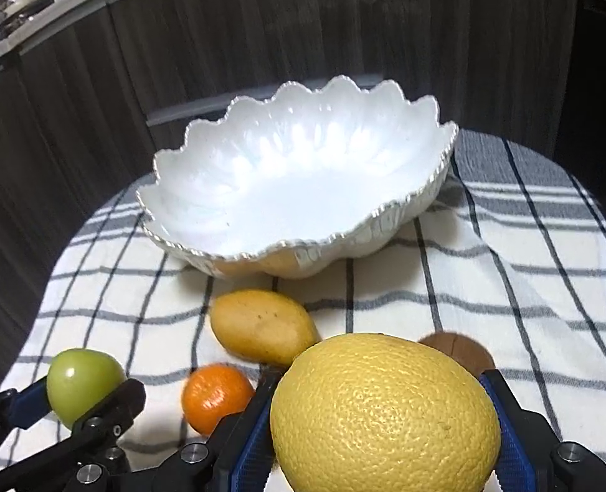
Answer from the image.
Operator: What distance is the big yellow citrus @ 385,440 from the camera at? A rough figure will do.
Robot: 7 centimeters
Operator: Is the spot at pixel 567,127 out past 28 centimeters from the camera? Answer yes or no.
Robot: yes
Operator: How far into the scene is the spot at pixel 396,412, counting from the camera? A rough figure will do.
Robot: 7 centimeters
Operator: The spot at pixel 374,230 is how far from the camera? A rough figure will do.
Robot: 24 centimeters
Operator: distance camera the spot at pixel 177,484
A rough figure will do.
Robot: 6 centimeters
